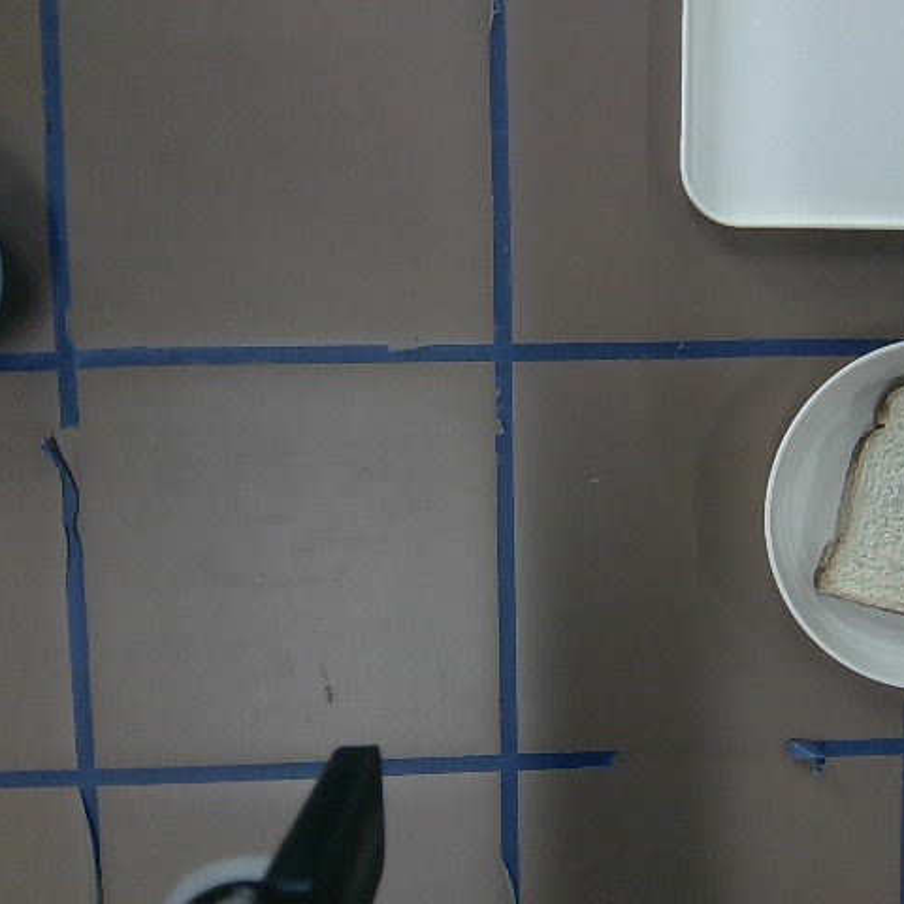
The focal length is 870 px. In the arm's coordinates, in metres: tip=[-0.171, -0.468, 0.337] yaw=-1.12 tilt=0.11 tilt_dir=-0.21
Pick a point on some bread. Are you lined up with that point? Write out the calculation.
Bread: at (889, 556)
Where the gripper would land: (561, 542)
Error right in the image ≈ 0.183 m
Error up in the image ≈ -0.011 m
Image right, in the arm's axes = (cos(yaw), sin(yaw)) = (cos(-1.12), sin(-1.12)) = (0.436, -0.900)
Image up, in the arm's axes = (-sin(yaw), cos(yaw)) = (0.900, 0.436)
Move = error right × image right + error up × image up = 0.183 × (0.436, -0.900) + (-0.011) × (0.900, 0.436) = (0.070, -0.169) m
New position = tip + move = (-0.171, -0.468) + (0.070, -0.169) = (-0.101, -0.637) m
Distance to move = √(0.070² + (-0.169)²) = 0.183 m
Lined up (within 0.02 m)? 0.183 ≥ 0.02, so no
